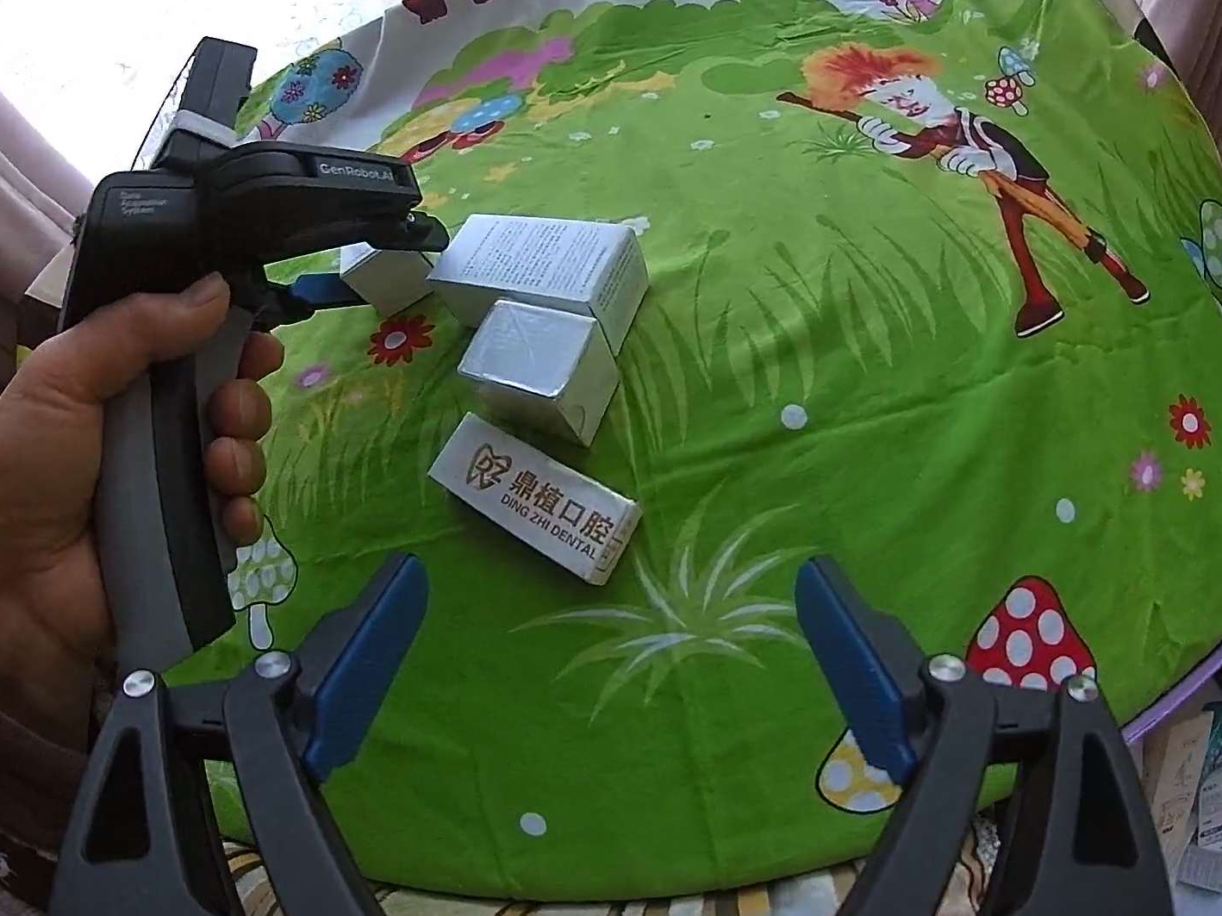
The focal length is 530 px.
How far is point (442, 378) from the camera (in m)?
0.233
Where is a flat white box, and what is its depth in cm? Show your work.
Location: (536, 501)
Edges: (513, 535), (554, 460)
Size in pixels = √((554 - 513)² + (535 - 460)²) = 85 px
Actual size ≈ 3.0 cm
Depth = focal length · actual size / size in pixels = 530 · 3.0 / 85 = 18.7 cm
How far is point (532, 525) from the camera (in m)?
0.176
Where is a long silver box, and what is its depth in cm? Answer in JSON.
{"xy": [545, 277], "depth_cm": 19.5}
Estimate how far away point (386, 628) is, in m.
0.089
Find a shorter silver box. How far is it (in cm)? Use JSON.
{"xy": [540, 367], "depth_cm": 17.4}
